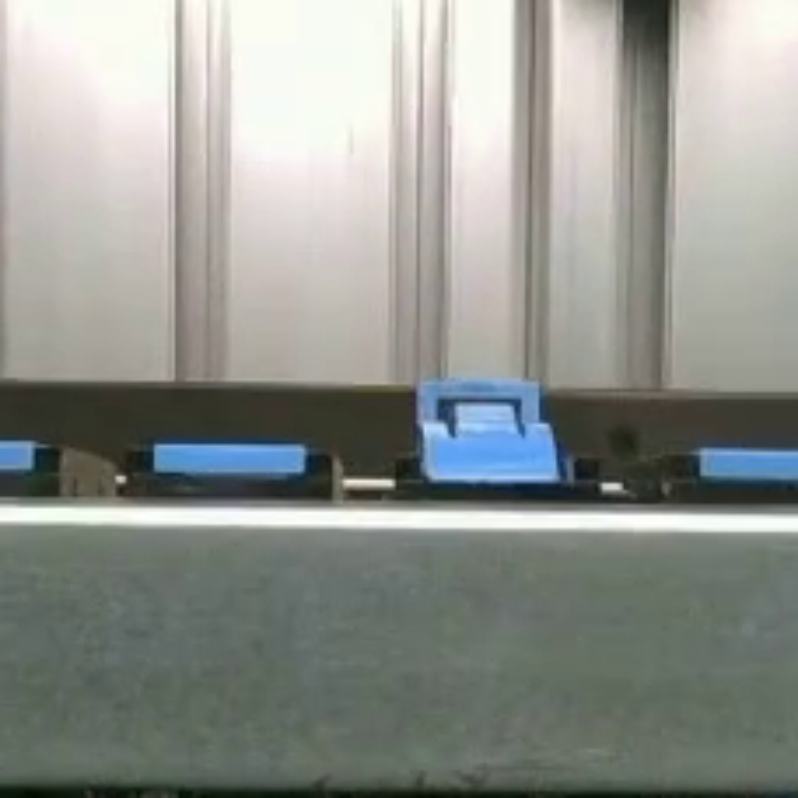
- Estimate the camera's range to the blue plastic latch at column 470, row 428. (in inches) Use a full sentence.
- Measured from the camera, the blue plastic latch at column 470, row 428 is 4.5 inches away.
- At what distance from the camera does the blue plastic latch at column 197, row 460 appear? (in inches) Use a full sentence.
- The photo places the blue plastic latch at column 197, row 460 at a depth of 4.0 inches.
